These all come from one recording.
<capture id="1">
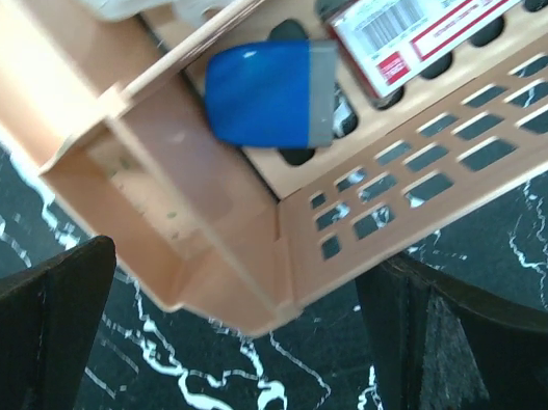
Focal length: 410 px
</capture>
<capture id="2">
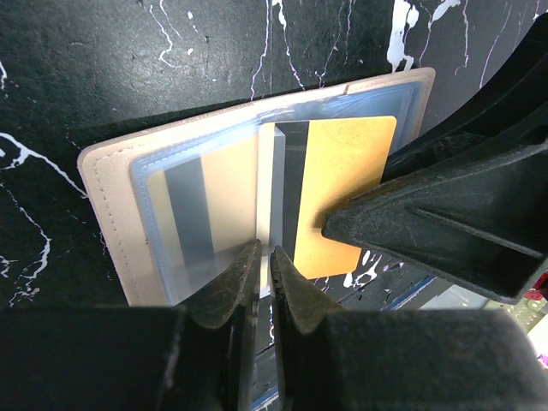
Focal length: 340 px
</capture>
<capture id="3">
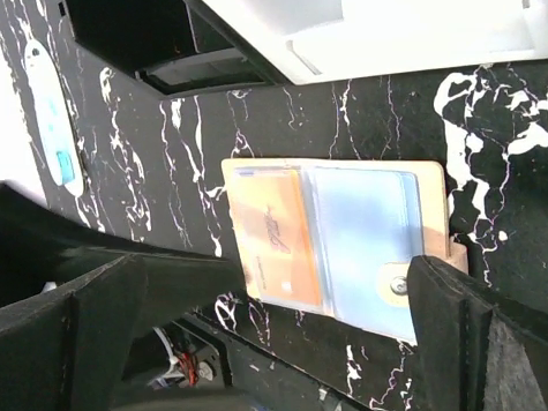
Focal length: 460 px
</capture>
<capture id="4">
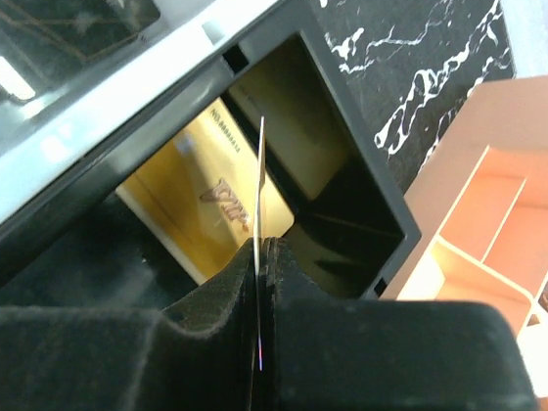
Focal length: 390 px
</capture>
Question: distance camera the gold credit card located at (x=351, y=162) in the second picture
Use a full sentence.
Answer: The picture puts the gold credit card located at (x=351, y=162) in the second picture at a depth of 13.3 cm.

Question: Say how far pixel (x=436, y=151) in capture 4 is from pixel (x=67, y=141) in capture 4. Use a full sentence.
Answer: The 3D distance between pixel (x=436, y=151) in capture 4 and pixel (x=67, y=141) in capture 4 comes to 27.9 cm.

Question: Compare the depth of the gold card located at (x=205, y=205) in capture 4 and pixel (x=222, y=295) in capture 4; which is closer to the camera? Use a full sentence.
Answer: Of the gold card located at (x=205, y=205) in capture 4 and pixel (x=222, y=295) in capture 4, the one in front from the camera's view is pixel (x=222, y=295) in capture 4.

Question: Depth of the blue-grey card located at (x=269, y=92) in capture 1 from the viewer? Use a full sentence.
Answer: The distance from the camera to the blue-grey card located at (x=269, y=92) in capture 1 comes out to 16.8 cm.

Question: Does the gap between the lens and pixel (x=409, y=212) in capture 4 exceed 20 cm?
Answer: No

